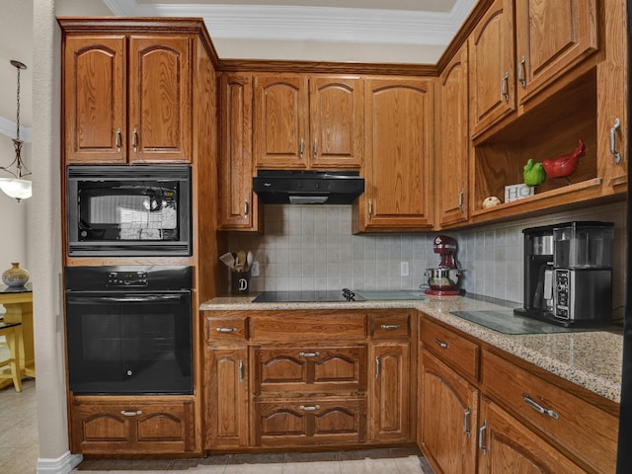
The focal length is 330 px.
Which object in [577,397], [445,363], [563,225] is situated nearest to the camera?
[577,397]

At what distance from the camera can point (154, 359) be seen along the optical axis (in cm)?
189

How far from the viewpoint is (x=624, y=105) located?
969 mm

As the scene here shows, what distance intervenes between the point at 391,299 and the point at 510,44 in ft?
4.85

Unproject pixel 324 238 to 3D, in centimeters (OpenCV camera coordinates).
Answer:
(7, 1, 267)

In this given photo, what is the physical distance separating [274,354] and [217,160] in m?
1.32

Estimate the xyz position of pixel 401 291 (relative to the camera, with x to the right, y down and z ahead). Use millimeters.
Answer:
(677, 434, 2615)

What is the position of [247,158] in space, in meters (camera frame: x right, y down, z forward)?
(-0.48, -0.54, 2.29)

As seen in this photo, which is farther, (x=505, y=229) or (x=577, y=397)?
(x=505, y=229)

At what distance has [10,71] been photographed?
347 cm

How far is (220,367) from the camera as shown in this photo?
76.8 inches

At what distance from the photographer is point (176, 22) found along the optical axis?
189 cm

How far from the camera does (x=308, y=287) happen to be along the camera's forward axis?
2.64 meters

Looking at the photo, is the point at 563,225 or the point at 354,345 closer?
the point at 563,225

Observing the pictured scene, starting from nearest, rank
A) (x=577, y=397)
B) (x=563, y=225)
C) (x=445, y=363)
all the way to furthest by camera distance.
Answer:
(x=577, y=397) < (x=563, y=225) < (x=445, y=363)

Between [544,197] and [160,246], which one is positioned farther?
[160,246]

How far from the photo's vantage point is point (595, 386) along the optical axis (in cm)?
77

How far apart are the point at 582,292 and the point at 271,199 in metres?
1.91

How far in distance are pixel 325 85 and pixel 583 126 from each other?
152 centimetres

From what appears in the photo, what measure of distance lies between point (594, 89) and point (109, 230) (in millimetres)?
2401

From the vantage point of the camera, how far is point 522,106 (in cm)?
144

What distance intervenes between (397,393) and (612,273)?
1265 millimetres

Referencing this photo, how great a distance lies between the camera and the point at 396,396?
2.01 metres
